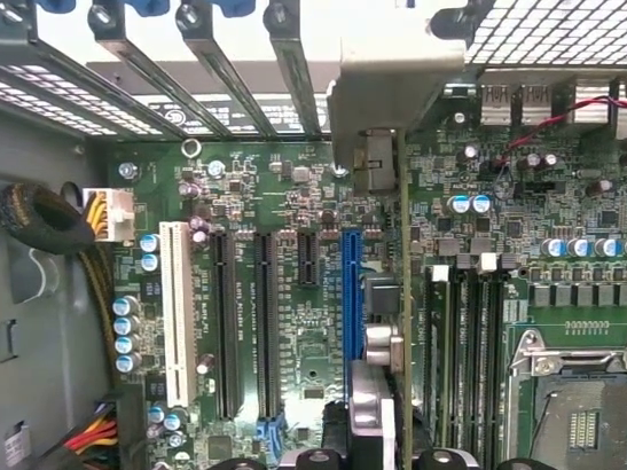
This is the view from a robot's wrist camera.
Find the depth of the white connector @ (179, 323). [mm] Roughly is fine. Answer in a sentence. The depth of the white connector @ (179, 323) is 205 millimeters.
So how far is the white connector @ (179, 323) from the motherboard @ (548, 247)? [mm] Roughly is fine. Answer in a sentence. The real-world distance between the white connector @ (179, 323) and the motherboard @ (548, 247) is approximately 173 millimeters.
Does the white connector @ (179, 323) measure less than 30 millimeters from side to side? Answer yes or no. yes
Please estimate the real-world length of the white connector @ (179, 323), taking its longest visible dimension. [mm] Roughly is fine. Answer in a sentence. The span of the white connector @ (179, 323) along its longest direction is 84 millimeters.
